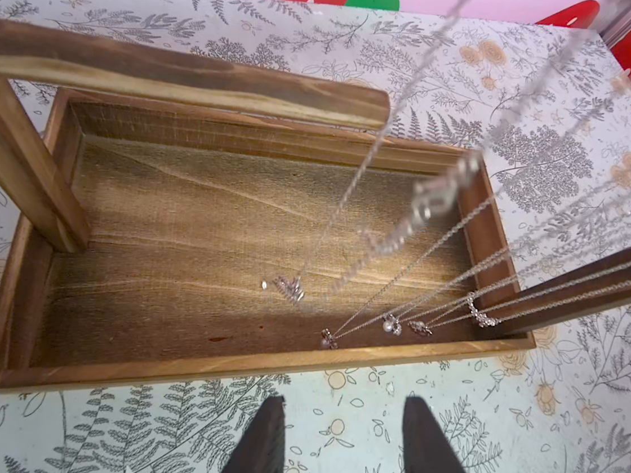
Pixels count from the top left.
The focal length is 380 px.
[request] Compute the lateral displacement of the wooden tray @ (206, 192) from the center of the fingertips. Give it in centimetres.
[reply] 9.8 to the left
[request] depth of the wooden tray @ (206, 192)
Give it in centimetres.
[reply] 25.4
